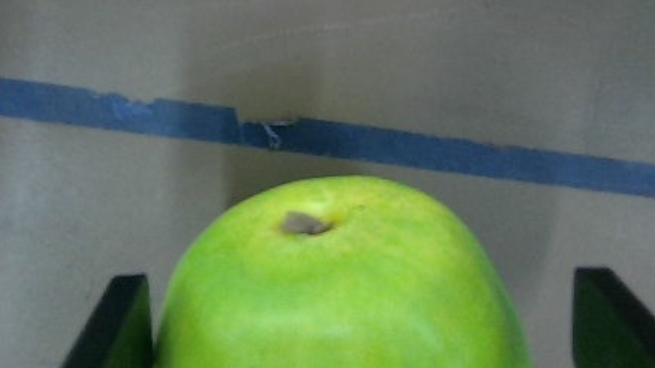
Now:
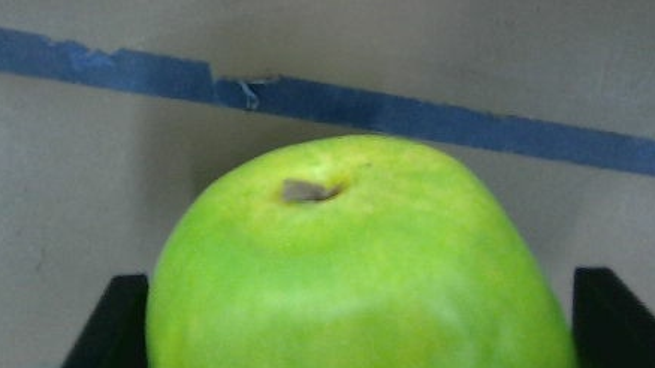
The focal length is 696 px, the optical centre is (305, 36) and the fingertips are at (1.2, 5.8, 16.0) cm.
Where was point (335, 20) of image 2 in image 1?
[346, 65]
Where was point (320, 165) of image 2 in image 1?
[323, 201]
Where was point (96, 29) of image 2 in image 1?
[135, 82]
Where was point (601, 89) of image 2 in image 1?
[593, 118]
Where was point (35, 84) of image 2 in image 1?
[82, 132]
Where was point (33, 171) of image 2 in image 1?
[82, 210]
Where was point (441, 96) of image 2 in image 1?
[445, 130]
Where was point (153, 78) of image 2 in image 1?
[186, 123]
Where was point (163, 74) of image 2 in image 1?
[195, 119]
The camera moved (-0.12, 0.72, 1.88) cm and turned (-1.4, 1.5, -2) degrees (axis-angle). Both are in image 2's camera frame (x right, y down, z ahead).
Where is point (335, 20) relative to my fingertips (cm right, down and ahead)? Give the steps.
Match in image 1: (346, 65)
Lens distortion: small
Without the rotation = (346, 65) rotated by (1.4, -1.5, 2) degrees = (327, 49)
Disparity in y = 49 - 20 = 29 px
Pixels from centre = 49 - 36 = 13 px
Depth = (focal length * move down - pixels from centre * move ahead) / disparity = (696 * 0.72 - 13 * 1.88) / 29 = (501.12 - 24.44) / 29 = 476.68 / 29 = 16.4 cm
Right of the camera = (x - centre x) * depth / focal length = (335 - 305) * 16.4 / 696 = 0.7 cm
Down from the camera = (y - centre y) * depth / focal length = (20 - 36) * 16.4 / 696 = -0.4 cm
From the fingertips = (right, down, depth) - fingertips = (0.7, -0.4, 16.4) - (1.2, 5.8, 16.0) = (-0.5, -6.2, 0.4) cm
Would closing now pinch that exact spot? no
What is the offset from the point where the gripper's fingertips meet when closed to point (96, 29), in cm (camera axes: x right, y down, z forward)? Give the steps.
Match in image 1: (135, 82)
Lens distortion: small
Without the rotation = (135, 82) rotated by (1.4, -1.5, 2) degrees = (115, 59)
Disparity in y = 59 - 29 = 30 px
Pixels from centre = 59 - 36 = 23 px
Depth = (focal length * move down - pixels from centre * move ahead) / disparity = (696 * 0.72 - 23 * 1.88) / 30 = (501.12 - 43.24) / 30 = 457.88 / 30 = 15.3 cm
Right of the camera = (x - centre x) * depth / focal length = (96 - 305) * 15.3 / 696 = -4.6 cm
Down from the camera = (y - centre y) * depth / focal length = (29 - 36) * 15.3 / 696 = -0.2 cm
From the fingertips = (right, down, depth) - fingertips = (-4.6, -0.2, 15.3) - (1.2, 5.8, 16.0) = (-5.8, -6.0, -0.7) cm
Would closing now pinch that exact spot? no
